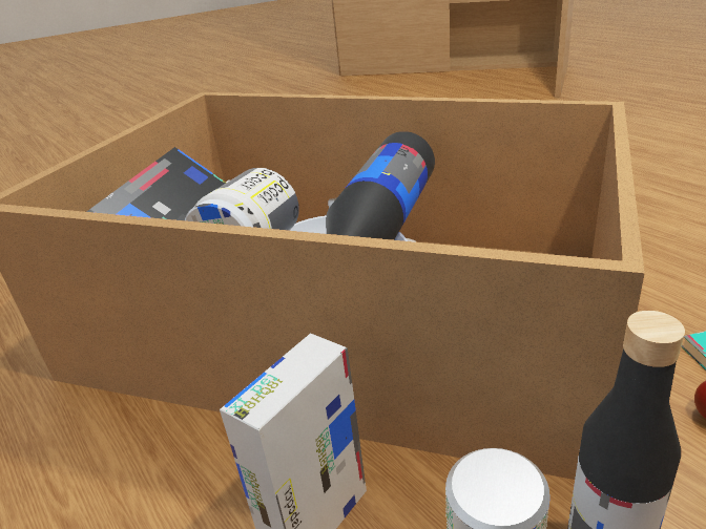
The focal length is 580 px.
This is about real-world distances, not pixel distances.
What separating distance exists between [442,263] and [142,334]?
0.330 m

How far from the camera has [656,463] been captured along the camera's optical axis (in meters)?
0.336

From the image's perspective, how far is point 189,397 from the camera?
627 millimetres

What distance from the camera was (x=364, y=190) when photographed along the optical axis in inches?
23.68

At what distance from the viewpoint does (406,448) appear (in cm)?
55.3

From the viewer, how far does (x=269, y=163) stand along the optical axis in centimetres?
90.6

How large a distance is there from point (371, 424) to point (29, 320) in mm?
385

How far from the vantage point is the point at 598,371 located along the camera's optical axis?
43.3 cm

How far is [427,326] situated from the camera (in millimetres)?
468

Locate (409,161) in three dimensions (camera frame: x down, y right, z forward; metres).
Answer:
(-0.121, 0.066, 0.677)

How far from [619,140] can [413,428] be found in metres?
0.362

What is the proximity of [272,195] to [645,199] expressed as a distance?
2.162 feet

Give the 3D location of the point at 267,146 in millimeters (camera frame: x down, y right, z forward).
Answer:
(-179, -128, 891)

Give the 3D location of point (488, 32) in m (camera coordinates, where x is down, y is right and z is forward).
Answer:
(-0.750, 0.436, 1.845)

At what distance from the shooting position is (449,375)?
0.487m

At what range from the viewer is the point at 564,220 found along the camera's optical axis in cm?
78.6

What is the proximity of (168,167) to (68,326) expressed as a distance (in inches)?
8.24

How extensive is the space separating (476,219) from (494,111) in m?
0.161

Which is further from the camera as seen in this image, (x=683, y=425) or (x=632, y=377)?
(x=683, y=425)
